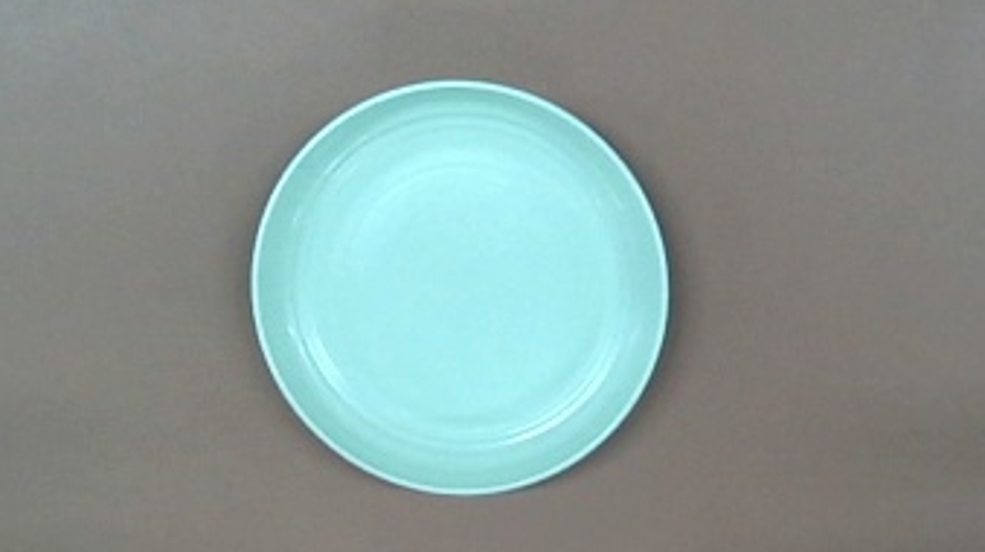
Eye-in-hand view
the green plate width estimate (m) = 0.200
